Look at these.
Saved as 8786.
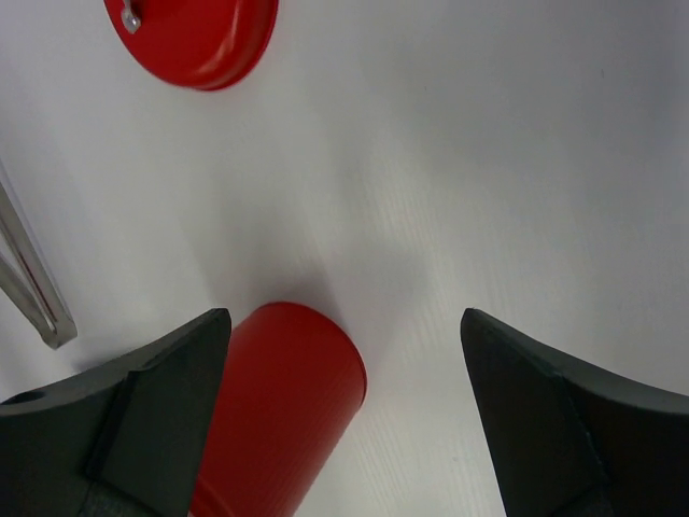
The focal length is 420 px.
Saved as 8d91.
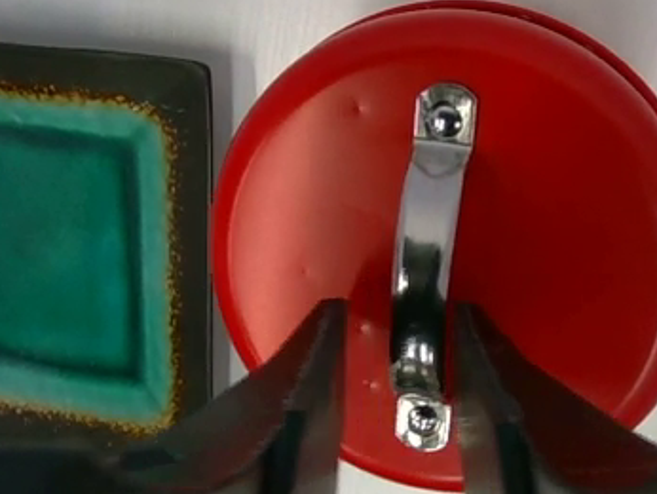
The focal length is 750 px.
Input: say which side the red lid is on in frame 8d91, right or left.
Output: right
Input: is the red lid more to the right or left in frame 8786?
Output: left
